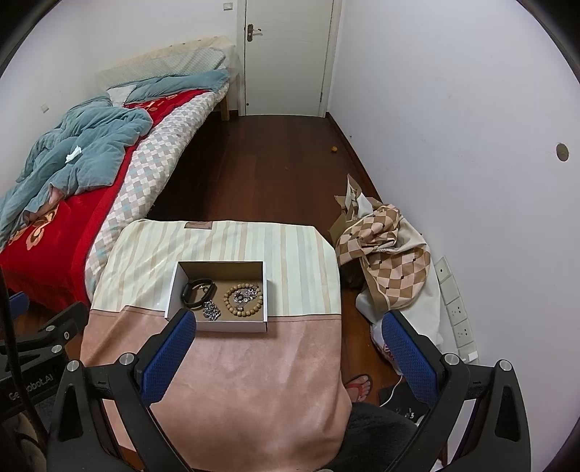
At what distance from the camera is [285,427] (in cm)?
29.4

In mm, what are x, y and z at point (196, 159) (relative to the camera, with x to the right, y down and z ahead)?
(-697, -653, 1496)

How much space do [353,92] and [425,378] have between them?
1.877 m

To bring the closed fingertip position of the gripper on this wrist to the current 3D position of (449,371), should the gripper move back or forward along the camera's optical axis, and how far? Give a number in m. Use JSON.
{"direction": "back", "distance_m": 0.072}

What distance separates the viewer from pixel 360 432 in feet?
0.927

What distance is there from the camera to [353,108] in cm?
144.2

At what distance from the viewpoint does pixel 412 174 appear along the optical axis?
89.0 cm

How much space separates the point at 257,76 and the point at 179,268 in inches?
84.19

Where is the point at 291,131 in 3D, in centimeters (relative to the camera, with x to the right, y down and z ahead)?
(2.3, -105.2, 185.2)

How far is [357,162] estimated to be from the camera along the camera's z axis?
1.498 metres

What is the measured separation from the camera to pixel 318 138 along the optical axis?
5.878 feet

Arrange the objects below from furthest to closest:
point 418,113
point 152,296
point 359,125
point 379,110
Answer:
point 359,125 > point 379,110 > point 418,113 > point 152,296

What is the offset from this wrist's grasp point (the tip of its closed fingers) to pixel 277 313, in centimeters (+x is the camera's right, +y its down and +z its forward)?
(-2.2, 9.5, 29.7)

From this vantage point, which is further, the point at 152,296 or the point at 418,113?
the point at 418,113

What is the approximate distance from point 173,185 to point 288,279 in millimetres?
1228

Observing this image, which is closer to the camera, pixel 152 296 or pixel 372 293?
pixel 152 296

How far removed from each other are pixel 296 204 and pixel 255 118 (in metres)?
1.365

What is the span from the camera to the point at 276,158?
1.545m

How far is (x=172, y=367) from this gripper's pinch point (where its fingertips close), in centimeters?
7.5

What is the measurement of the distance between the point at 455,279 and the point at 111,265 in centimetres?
108.5

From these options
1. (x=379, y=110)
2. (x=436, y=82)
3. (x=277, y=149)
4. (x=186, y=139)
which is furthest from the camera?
(x=277, y=149)

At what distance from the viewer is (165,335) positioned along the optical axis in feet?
0.271

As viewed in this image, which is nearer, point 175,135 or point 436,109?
point 436,109

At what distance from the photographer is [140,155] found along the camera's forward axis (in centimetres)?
68.9

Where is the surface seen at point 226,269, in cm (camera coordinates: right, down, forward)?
(-12.3, 4.5, 42.8)

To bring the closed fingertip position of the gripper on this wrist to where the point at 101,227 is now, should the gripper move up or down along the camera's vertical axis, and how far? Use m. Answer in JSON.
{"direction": "up", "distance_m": 0.090}

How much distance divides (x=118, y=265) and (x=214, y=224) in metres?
0.284
